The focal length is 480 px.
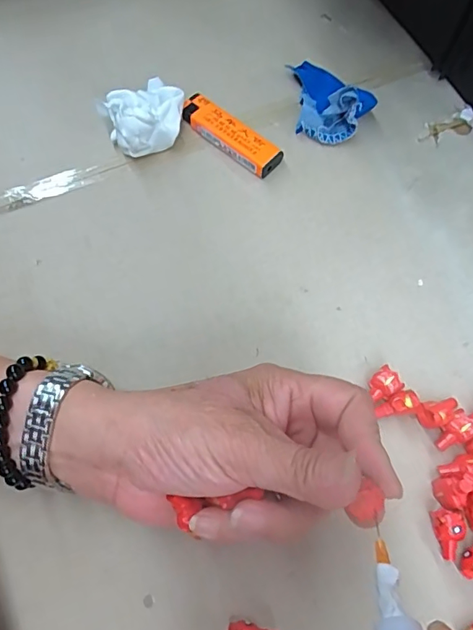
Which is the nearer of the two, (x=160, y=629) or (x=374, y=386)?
(x=160, y=629)

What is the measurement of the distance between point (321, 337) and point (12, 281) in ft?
0.655

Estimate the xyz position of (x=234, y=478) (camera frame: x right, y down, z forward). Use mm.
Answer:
(-1, 66, 195)

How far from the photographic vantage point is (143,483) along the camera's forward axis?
20.4cm

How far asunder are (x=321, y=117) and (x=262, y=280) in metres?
0.129

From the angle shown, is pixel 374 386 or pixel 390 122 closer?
pixel 374 386

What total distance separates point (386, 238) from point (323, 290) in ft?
0.202

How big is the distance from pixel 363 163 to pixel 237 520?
25.9cm

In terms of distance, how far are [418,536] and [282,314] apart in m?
0.148

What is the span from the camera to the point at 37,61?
37.7cm

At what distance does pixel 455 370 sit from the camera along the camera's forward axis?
0.304 metres

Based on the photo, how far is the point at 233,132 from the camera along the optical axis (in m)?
0.335

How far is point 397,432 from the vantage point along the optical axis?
0.289 m

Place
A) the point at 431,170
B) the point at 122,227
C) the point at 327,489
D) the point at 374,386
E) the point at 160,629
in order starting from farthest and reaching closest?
the point at 431,170 > the point at 122,227 > the point at 374,386 > the point at 160,629 > the point at 327,489

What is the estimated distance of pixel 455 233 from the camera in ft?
1.105

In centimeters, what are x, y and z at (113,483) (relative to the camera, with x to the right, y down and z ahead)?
(-5.4, 7.5, 21.3)

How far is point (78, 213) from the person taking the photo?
0.322 meters

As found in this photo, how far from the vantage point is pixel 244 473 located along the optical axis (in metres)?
0.194

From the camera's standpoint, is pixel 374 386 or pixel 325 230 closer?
pixel 374 386

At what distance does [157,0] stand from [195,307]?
0.291 metres

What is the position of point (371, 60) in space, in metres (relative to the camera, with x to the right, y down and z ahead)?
(0.107, -0.202, 0.382)

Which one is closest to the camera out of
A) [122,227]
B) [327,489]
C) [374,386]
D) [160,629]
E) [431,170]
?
[327,489]

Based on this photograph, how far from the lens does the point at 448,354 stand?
1.009ft
